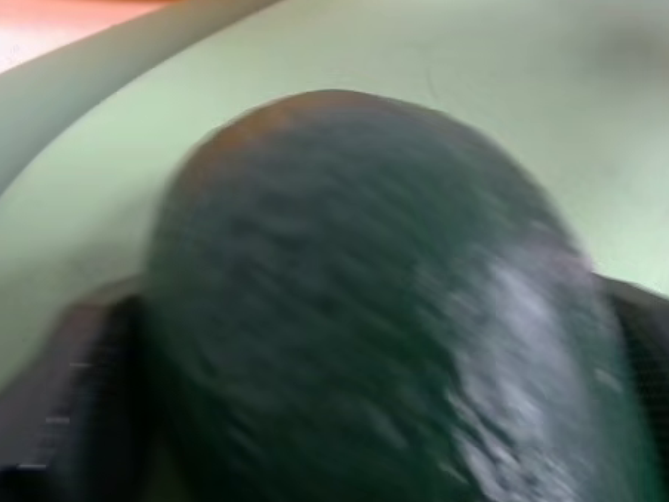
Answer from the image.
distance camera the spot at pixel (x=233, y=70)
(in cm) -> 13.3 cm
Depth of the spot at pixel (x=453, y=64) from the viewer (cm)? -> 15.5 cm
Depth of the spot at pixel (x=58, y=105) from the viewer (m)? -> 0.121 m
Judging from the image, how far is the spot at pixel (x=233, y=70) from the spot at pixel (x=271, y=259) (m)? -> 0.083 m
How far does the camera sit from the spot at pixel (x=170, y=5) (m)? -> 0.150 m
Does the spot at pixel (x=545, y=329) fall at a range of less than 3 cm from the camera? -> No
